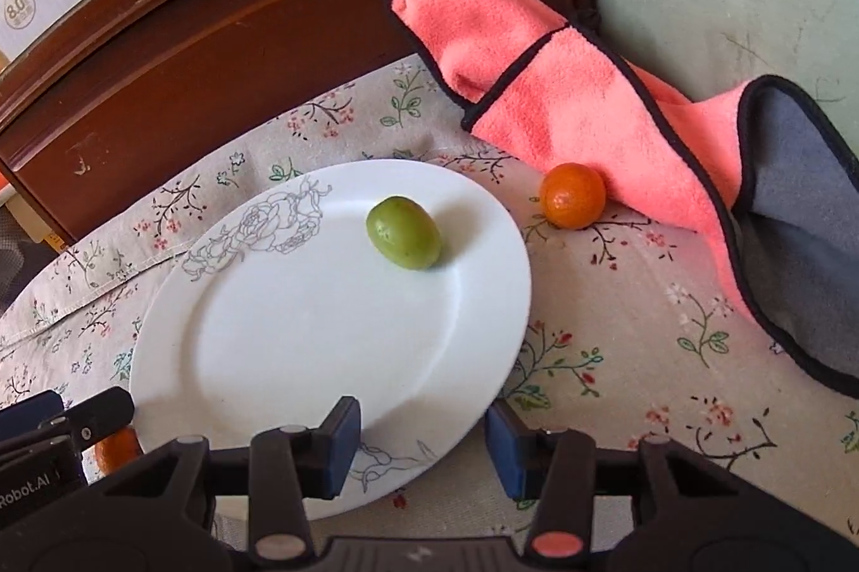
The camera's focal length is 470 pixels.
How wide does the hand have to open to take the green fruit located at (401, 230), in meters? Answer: I'd put it at 0.037 m.
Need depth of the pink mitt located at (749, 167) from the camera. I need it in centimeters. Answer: Close to 16.3 cm.
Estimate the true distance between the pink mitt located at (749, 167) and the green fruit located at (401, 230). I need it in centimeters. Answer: Roughly 16.0 cm in a straight line.
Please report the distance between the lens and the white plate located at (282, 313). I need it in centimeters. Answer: 22.4 cm.
